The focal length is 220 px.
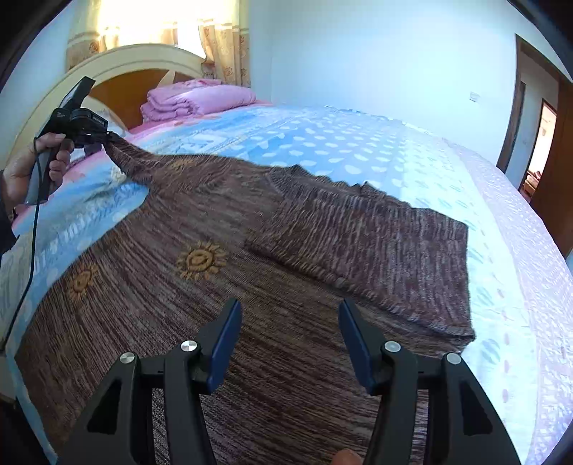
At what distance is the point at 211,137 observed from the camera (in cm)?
51.1

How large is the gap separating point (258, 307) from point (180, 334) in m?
0.07

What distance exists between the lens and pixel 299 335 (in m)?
0.15

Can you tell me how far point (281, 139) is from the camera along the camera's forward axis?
0.50 meters

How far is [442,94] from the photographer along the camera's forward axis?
1.24 metres

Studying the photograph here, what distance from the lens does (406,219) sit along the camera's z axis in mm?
237

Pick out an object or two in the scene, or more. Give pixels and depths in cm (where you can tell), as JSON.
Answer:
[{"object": "brown knitted sweater", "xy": [251, 258], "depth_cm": 20.3}, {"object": "doorway", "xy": [541, 143]}]

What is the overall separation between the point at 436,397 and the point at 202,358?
8.5 cm

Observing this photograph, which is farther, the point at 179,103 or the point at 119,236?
the point at 179,103

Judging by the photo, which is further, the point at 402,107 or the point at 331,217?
the point at 402,107

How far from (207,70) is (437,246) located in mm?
1706

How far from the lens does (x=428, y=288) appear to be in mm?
171

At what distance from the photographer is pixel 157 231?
23.4cm

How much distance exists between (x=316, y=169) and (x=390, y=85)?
1.92 metres

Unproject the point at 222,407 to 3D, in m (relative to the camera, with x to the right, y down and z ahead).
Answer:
(-0.041, 0.100, 0.104)

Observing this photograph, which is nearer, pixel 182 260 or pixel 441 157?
pixel 182 260

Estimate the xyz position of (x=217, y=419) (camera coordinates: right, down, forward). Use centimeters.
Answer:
(-4.3, 10.6, 9.8)

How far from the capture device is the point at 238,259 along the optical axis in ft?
0.66
